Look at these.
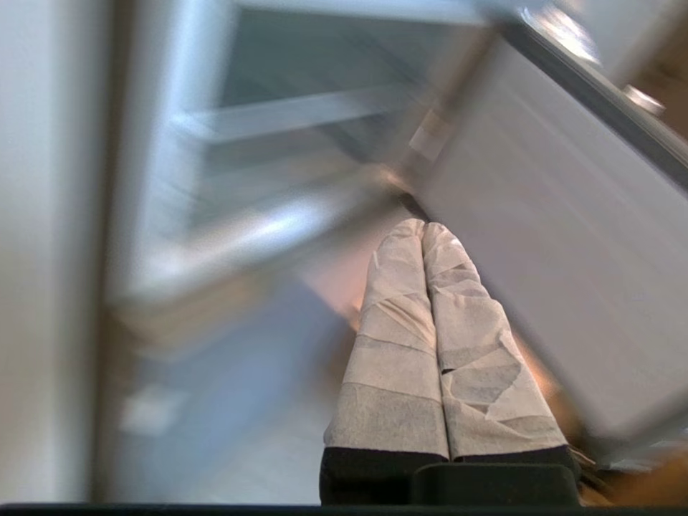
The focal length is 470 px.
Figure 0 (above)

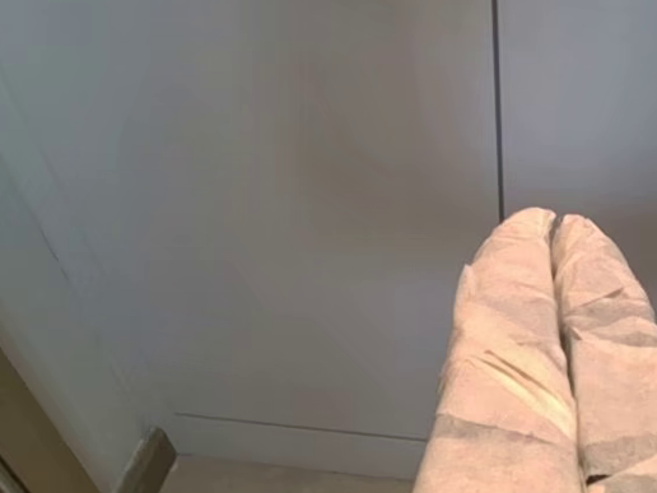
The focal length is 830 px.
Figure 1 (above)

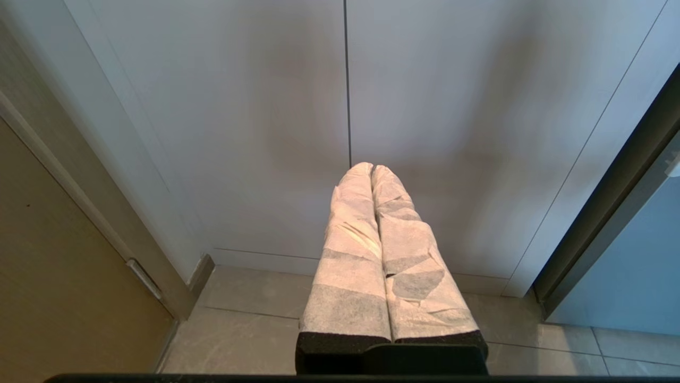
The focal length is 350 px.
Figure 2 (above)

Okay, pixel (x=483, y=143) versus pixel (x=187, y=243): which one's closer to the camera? Pixel (x=483, y=143), by the look of it.
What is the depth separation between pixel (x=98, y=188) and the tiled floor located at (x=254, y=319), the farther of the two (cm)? Roughly 39.7cm.
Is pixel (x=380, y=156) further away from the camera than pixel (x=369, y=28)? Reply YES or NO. YES.
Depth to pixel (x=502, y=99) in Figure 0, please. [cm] The depth is 71.3cm.
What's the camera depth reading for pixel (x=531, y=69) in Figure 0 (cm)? Around 67.4cm.
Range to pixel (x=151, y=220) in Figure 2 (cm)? Roughly 86.8cm.
